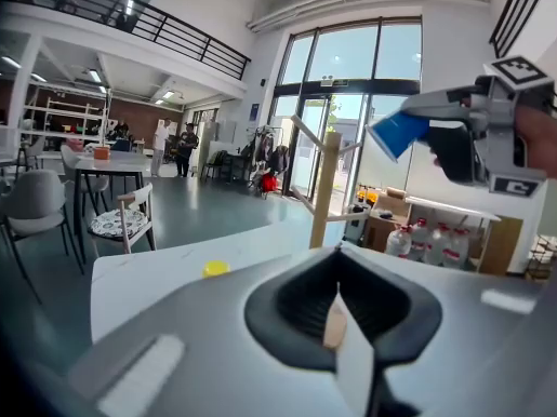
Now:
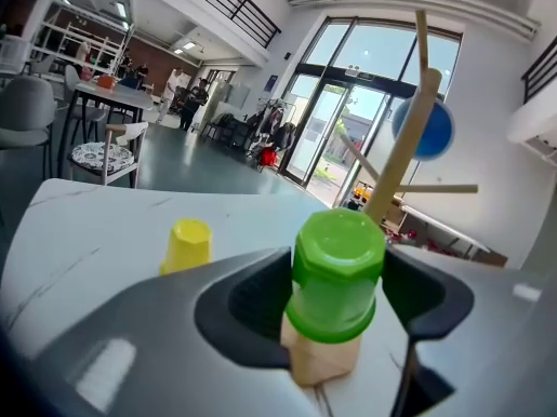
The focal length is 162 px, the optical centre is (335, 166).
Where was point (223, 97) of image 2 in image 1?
[213, 136]
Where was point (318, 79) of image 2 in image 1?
[297, 96]
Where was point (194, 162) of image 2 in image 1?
[200, 205]
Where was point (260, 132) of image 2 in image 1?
[255, 161]
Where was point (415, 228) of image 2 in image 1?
[424, 216]
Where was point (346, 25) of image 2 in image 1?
[310, 38]
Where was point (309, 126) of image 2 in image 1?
[301, 144]
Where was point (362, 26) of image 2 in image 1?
[326, 34]
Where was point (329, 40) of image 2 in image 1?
[298, 56]
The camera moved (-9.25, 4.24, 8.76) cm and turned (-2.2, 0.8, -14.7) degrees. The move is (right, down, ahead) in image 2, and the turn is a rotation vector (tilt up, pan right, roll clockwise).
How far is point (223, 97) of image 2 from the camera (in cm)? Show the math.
In image 1: (213, 136)
Lens distortion: too large to triangulate
Depth ≈ 393.8 cm
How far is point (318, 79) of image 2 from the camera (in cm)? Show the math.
In image 1: (297, 96)
Lens distortion: too large to triangulate
Depth ≈ 357.7 cm
